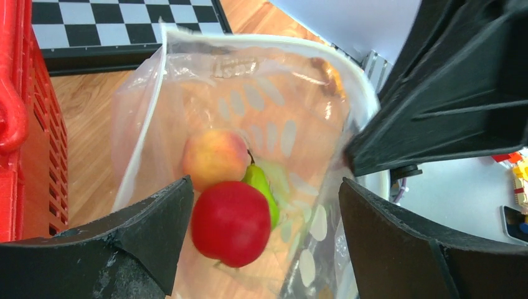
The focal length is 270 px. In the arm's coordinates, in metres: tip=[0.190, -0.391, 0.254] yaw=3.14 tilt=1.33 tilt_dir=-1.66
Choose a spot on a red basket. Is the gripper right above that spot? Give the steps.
Red basket: at (41, 167)
Going straight down, the gripper lands at: (205, 235)
Error right in the picture: about -0.137 m
Error up in the picture: about 0.020 m
Picture right, in the arm's axes = (cos(yaw), sin(yaw)) = (cos(3.14), sin(3.14)) = (-1.000, 0.002)
Picture up, in the arm's axes = (-sin(yaw), cos(yaw)) = (-0.002, -1.000)
Move = error right * picture right + error up * picture up = -0.137 * (-1.000, 0.002) + 0.020 * (-0.002, -1.000) = (0.137, -0.020) m
New position = tip + move = (0.190, -0.391) + (0.137, -0.020) = (0.327, -0.411) m
Distance to move = sqrt(0.137^2 + (-0.020)^2) = 0.138 m
Lined up (within 0.02 m)? 0.138 >= 0.02, so no
